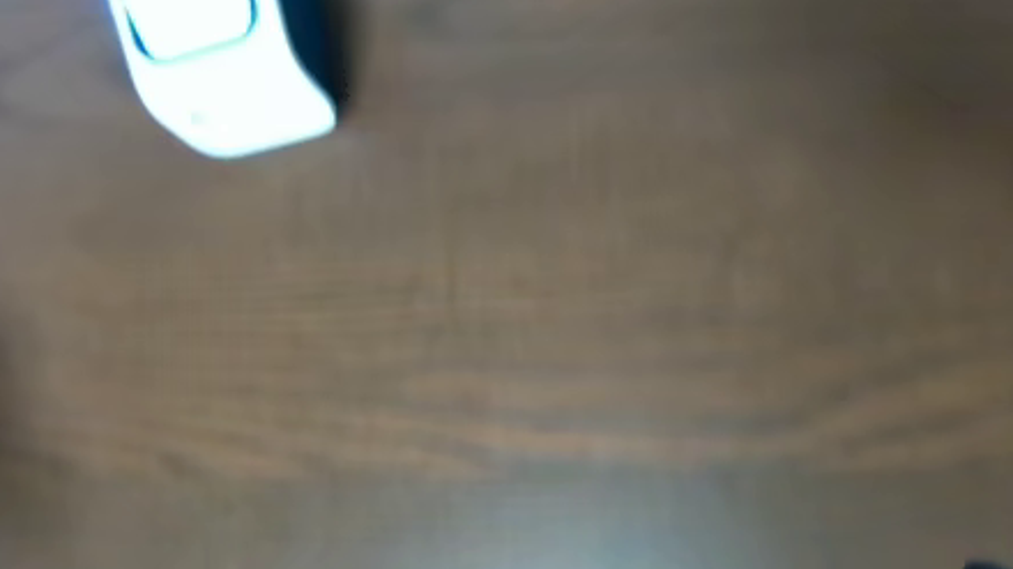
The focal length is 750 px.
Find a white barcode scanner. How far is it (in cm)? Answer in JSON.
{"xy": [219, 17], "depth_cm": 35.0}
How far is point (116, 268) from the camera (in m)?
0.440
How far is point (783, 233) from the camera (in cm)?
34.5
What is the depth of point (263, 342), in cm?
41.0
